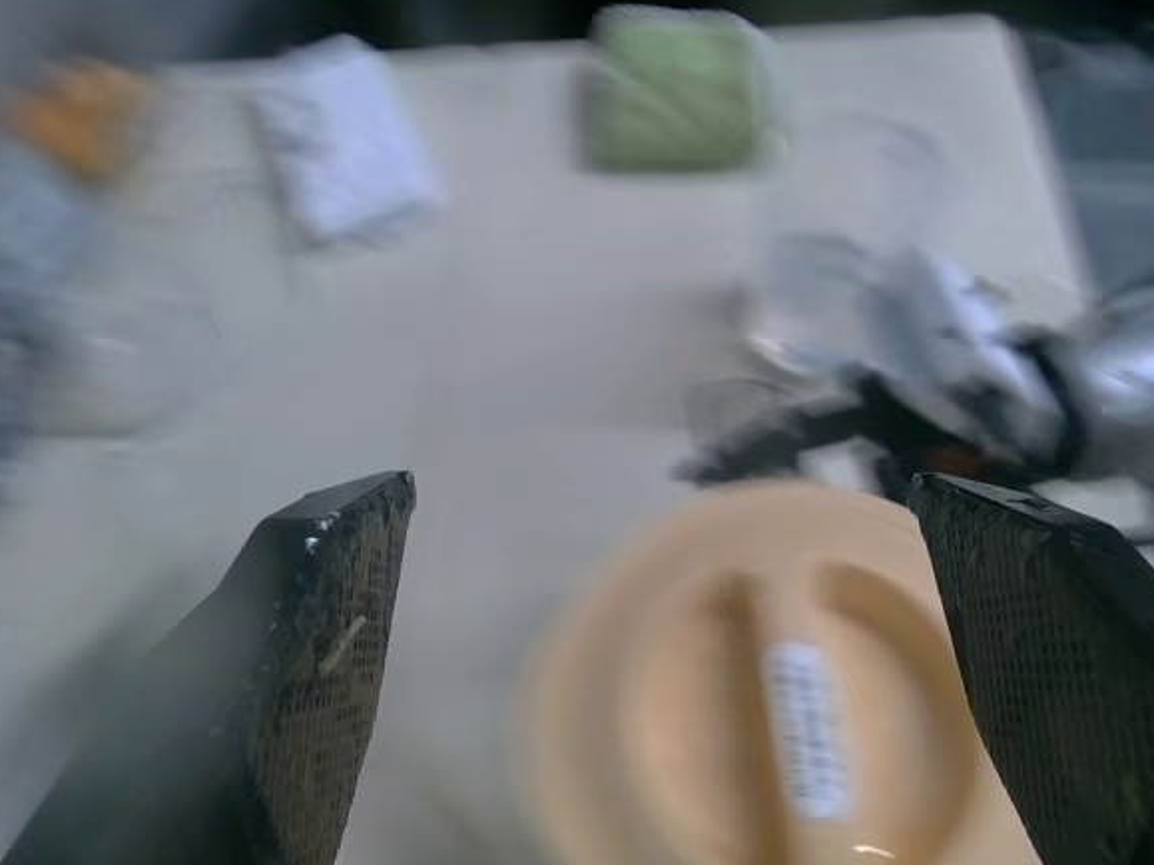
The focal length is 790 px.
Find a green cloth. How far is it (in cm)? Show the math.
Position in the image: (678, 94)
Edge pixels: (594, 89), (764, 89)
Apparent size = 764 − 594 = 170 px
Actual size ≈ 11.6 cm
Distance from the camera = focal length × actual size ÷ apparent size = 790 × 11.6 ÷ 170 = 53.9 cm
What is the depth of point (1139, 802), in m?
0.060
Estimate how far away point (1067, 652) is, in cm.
6.8
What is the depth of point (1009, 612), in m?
0.078
